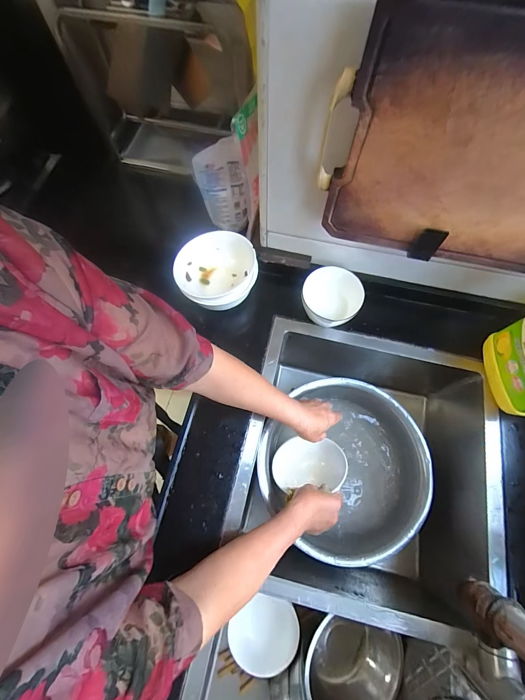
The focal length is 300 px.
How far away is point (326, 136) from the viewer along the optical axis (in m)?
0.342

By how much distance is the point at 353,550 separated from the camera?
1.849ft

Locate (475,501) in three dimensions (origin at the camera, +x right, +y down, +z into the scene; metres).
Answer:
(0.456, 0.325, 0.641)

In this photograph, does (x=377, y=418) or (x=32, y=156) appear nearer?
(x=377, y=418)

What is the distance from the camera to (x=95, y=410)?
271 mm

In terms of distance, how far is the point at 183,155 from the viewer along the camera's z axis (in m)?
0.783

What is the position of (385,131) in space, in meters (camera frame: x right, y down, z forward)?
(0.129, -0.229, 0.313)

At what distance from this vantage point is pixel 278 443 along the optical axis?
0.678 meters

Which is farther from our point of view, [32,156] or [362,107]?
[32,156]

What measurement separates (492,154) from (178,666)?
609mm

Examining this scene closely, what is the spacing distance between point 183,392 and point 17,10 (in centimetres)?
110.8

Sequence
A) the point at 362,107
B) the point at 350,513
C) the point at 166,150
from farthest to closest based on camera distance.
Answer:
the point at 166,150
the point at 350,513
the point at 362,107

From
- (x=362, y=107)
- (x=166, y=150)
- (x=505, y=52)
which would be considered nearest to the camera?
(x=505, y=52)

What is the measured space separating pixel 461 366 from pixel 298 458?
374mm

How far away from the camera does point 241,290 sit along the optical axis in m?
0.533

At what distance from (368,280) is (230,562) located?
1.725ft

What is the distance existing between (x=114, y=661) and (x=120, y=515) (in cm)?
10.6

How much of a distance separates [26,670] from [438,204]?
55.2 cm

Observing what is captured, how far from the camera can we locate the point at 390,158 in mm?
339

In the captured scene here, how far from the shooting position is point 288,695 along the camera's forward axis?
1.557 ft

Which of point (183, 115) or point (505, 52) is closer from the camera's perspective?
point (505, 52)

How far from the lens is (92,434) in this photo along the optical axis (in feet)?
0.962

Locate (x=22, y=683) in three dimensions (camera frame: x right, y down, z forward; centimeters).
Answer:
(-13.7, 19.1, 17.1)
